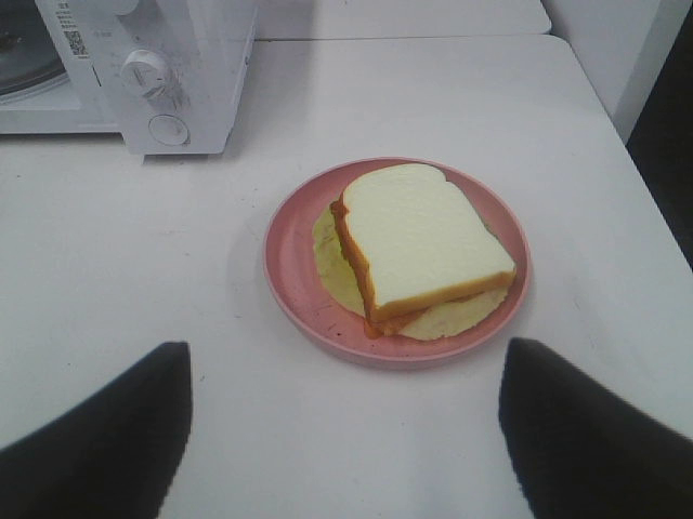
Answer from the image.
- vertical fingertip jog to the white round plastic knob located at column 145, row 70 in wrist frame: Up by 1.7 in.
- the round button located at column 167, row 129 lateral position vs fingertips: Left by 6.2 in.
- the plate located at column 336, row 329 lateral position vs fingertips: Left by 0.1 in.
- end effector lateral offset to the white round plastic knob located at column 145, row 70: Left by 6.1 in.
- jaw tips to the white round plastic knob located at column 145, row 70 forward along the tool axis: 14.3 in.
- the sandwich sideways correction: Right by 2.4 in.
